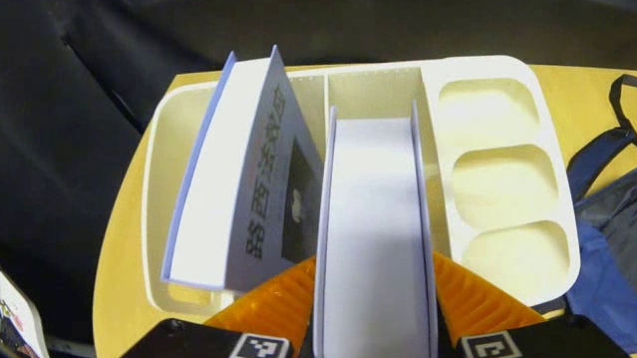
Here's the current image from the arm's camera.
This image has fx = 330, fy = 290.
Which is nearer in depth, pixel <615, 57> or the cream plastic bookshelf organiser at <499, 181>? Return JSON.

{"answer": "cream plastic bookshelf organiser at <499, 181>"}

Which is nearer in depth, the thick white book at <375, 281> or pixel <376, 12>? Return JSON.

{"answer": "thick white book at <375, 281>"}

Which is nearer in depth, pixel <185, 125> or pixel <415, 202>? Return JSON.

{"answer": "pixel <415, 202>"}

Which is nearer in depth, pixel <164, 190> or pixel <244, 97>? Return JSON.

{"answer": "pixel <244, 97>"}

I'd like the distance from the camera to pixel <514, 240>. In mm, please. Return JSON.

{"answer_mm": 198}

